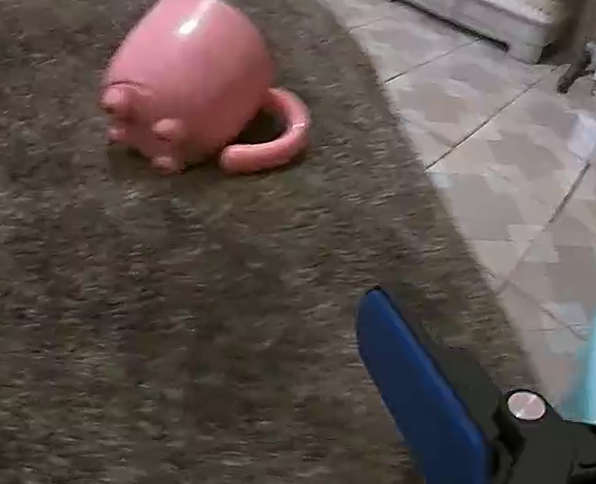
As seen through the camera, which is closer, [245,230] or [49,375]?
[49,375]

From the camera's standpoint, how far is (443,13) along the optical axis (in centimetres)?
187.2

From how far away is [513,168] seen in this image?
1265mm

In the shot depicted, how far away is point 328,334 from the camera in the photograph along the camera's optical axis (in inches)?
8.34

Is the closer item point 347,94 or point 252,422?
point 252,422

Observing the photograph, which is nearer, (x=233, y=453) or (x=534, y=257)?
(x=233, y=453)

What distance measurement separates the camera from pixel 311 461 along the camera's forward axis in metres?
0.170

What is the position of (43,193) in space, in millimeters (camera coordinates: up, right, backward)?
(20, -116, -237)

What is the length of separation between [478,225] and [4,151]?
98.1 cm

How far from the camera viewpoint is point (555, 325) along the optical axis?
92.2 cm

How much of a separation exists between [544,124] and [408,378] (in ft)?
5.117

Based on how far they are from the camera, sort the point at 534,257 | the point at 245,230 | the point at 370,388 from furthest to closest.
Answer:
the point at 534,257
the point at 245,230
the point at 370,388

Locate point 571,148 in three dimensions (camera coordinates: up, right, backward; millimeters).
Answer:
(209, 770, -1393)

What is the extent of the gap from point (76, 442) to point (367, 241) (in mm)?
148

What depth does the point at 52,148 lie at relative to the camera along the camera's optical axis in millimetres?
262

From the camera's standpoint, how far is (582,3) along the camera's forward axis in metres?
1.723

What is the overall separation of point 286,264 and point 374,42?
1598 millimetres

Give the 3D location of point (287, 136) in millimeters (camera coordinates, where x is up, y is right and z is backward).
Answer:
(52, -5, -274)

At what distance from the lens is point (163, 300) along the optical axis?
0.207 m

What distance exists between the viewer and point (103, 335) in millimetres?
192

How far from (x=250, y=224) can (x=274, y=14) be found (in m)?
0.229

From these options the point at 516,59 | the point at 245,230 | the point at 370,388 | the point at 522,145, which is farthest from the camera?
the point at 516,59

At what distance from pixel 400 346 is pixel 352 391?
0.318ft
